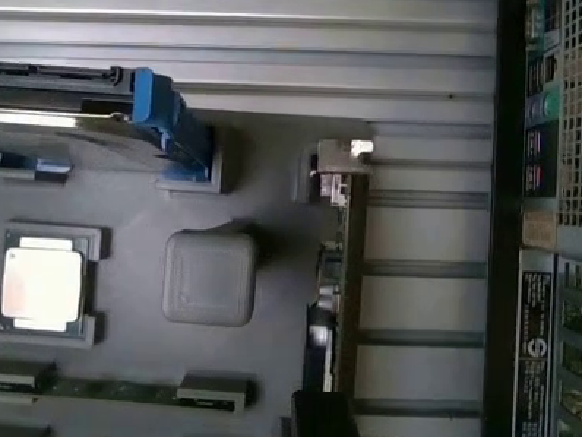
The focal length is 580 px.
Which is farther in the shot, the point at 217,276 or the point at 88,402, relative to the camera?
the point at 88,402

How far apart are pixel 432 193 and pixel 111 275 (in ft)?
0.616

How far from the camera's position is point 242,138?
0.325 meters

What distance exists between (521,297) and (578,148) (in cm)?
9.2

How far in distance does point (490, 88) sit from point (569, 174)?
0.088m

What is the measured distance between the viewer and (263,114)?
326 mm

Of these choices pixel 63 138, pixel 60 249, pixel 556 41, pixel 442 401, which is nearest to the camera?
pixel 63 138

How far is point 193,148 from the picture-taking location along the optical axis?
24.2 centimetres

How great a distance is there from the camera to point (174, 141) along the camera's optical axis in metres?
0.200

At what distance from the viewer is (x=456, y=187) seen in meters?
0.333

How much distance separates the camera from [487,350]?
1.035 ft

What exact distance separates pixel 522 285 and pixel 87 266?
0.236 meters

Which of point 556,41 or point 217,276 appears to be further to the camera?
point 556,41

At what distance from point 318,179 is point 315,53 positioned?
3.34 inches

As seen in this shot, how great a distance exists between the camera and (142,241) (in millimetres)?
323

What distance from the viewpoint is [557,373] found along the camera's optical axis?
0.312m

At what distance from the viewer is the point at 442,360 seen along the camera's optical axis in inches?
13.13

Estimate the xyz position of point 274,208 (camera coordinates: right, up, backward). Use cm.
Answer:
(-1.0, 0.6, -32.6)

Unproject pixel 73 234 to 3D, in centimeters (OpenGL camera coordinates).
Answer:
(-11.8, -0.9, -31.1)

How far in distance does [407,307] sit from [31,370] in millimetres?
209

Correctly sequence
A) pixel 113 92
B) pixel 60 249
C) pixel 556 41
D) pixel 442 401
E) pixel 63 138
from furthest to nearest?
pixel 442 401 > pixel 60 249 > pixel 556 41 > pixel 63 138 > pixel 113 92

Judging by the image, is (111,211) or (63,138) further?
(111,211)

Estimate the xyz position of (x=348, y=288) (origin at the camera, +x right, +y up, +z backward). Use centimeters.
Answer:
(2.6, -3.2, -26.3)
